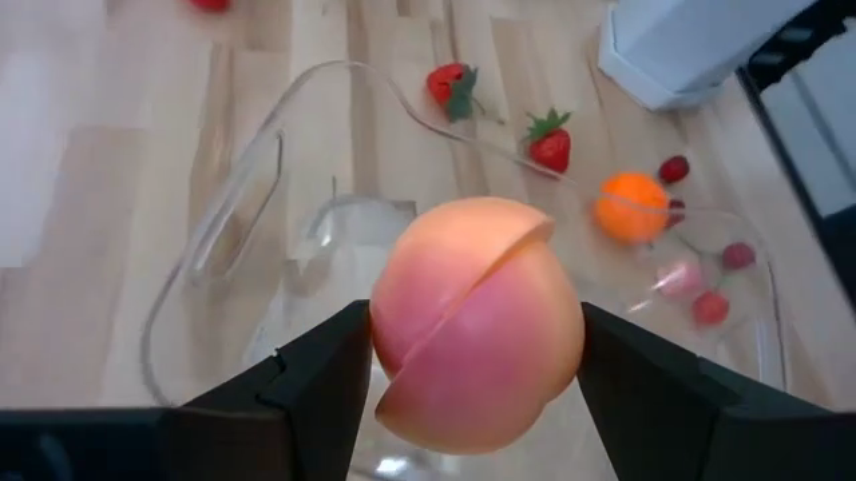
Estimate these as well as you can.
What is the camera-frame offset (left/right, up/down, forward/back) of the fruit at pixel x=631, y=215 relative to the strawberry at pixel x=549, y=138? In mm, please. 55 millimetres right, then 60 millimetres down, then 17 millimetres back
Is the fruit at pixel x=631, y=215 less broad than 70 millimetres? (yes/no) yes
